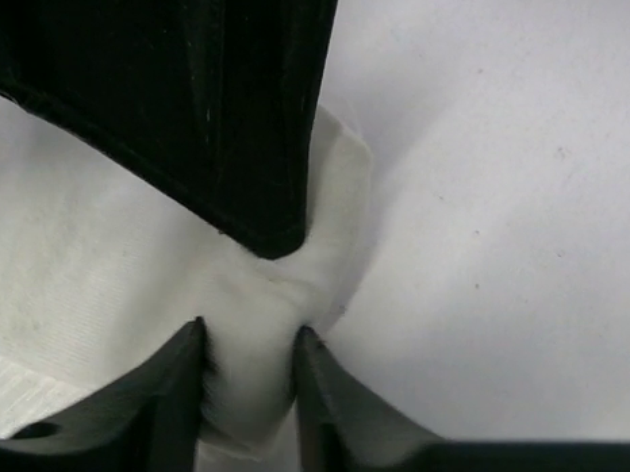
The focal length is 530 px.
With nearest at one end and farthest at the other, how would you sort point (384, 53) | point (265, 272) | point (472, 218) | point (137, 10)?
point (137, 10) < point (265, 272) < point (472, 218) < point (384, 53)

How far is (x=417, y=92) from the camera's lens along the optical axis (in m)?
0.201

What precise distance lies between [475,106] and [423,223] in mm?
53

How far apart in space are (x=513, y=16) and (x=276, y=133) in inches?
5.80

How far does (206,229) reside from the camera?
16.8cm

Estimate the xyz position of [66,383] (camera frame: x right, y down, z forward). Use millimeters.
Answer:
(-73, 43, 148)

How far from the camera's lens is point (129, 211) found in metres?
0.169

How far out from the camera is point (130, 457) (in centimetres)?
7.5

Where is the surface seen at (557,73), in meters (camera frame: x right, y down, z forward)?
(0.091, -0.061, 0.211)

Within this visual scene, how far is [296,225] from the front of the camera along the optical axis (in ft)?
0.435

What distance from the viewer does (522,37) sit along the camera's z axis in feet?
0.710

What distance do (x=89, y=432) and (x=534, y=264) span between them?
0.153 metres

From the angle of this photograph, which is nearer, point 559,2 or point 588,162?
point 588,162

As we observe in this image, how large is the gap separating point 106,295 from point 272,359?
59 millimetres

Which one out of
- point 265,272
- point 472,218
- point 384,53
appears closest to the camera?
point 265,272

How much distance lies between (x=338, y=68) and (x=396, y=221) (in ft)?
0.208

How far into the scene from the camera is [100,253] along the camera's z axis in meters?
0.164

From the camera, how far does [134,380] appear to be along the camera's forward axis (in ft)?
0.314

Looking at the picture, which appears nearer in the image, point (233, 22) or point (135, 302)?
point (233, 22)

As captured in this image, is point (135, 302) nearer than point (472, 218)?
Yes

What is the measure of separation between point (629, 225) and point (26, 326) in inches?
7.93

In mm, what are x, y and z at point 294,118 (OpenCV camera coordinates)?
(-5, -25, 117)

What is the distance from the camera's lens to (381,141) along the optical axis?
0.191 metres
